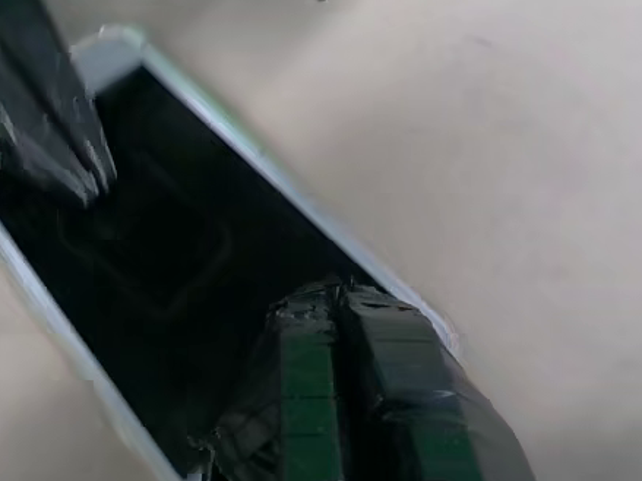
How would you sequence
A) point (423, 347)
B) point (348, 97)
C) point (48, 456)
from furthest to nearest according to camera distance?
point (348, 97)
point (48, 456)
point (423, 347)

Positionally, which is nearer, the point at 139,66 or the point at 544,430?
the point at 544,430

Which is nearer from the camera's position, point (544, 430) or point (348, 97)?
point (544, 430)

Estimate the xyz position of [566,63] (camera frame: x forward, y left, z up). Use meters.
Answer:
(0.136, -0.055, 0.040)

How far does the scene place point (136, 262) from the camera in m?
0.119

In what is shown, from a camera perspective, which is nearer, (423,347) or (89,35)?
(423,347)

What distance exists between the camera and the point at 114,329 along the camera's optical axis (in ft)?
0.374

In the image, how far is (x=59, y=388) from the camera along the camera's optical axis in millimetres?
110

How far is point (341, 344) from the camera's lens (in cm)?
7.7

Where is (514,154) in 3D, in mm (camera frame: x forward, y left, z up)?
(127, -41, 18)

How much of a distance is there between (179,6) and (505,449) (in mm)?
130

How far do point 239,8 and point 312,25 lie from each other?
20 millimetres

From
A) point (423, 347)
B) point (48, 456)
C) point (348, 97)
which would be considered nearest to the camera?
point (423, 347)

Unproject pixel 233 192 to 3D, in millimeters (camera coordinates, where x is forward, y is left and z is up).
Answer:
(126, 19, 11)

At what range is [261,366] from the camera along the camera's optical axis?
7.0 centimetres

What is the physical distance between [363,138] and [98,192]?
2.33 inches

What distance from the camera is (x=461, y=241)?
11.9 cm

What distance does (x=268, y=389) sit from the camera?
6.4 centimetres

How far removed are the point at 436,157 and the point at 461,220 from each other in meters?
0.016

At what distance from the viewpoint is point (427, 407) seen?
0.204 ft

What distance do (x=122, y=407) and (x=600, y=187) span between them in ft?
0.348

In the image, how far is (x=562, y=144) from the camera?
0.128m

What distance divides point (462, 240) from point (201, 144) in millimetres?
61
